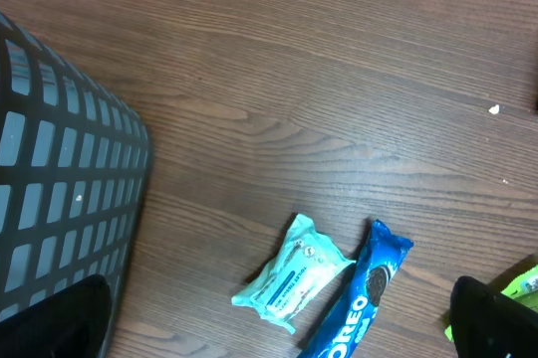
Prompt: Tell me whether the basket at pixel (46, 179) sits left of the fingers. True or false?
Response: true

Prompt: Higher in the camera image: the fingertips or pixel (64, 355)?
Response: the fingertips

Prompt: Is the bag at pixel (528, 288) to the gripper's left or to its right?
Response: right

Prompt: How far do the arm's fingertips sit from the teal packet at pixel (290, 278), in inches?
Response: 10.6

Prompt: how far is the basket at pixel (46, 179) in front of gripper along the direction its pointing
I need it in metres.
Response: 0.105

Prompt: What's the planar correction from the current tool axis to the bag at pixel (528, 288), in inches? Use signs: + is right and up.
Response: [11.0, -7.6]

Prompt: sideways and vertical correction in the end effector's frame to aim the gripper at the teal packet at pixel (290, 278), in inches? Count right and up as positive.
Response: [0.6, -7.1]

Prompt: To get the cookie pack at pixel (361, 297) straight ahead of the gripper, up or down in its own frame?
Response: down

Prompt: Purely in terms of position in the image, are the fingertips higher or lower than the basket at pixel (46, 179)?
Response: lower

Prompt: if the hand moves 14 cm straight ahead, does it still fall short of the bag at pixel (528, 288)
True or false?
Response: true

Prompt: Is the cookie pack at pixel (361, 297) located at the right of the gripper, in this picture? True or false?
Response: true

